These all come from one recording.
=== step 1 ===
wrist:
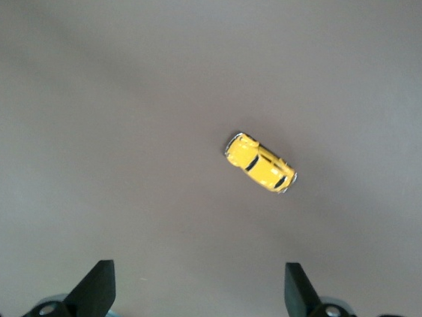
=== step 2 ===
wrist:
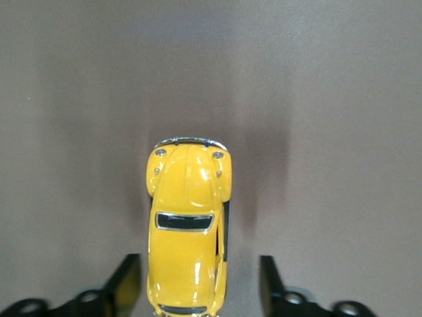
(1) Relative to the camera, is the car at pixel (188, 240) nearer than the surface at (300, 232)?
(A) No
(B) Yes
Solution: (B)
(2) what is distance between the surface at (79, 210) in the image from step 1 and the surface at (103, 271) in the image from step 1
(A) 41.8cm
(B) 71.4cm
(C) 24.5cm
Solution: (A)
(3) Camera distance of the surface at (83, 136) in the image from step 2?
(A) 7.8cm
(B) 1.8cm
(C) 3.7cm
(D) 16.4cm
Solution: (D)
